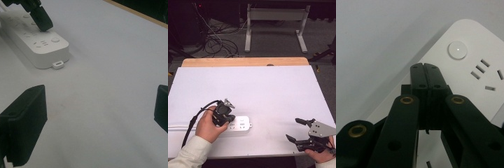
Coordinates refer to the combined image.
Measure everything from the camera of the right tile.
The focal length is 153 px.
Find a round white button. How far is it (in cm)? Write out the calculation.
Pixel: (458, 49)
Edge pixels: (447, 50), (467, 50)
Apparent size = 467 - 447 = 20 px
Physical size ≈ 1.6 cm
Distance = focal length · physical size / apparent size = 153 · 1.6 / 20 = 12.2 cm
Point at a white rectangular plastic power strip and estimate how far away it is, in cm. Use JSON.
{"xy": [488, 74], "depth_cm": 11.8}
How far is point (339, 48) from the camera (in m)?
0.15
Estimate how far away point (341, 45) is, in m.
0.15
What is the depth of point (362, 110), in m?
0.14
